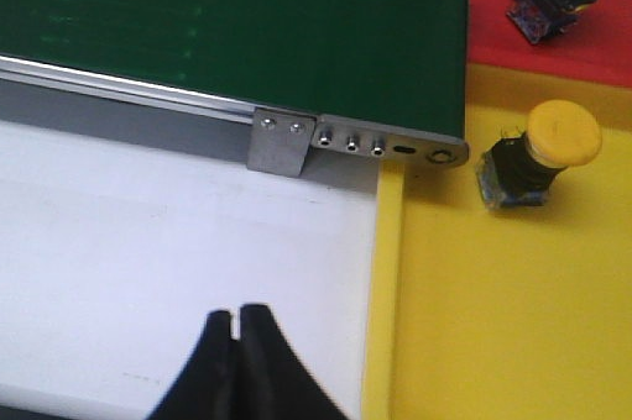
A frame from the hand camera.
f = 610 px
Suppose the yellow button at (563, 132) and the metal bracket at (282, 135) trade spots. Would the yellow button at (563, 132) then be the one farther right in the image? no
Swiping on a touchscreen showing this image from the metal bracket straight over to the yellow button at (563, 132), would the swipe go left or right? right
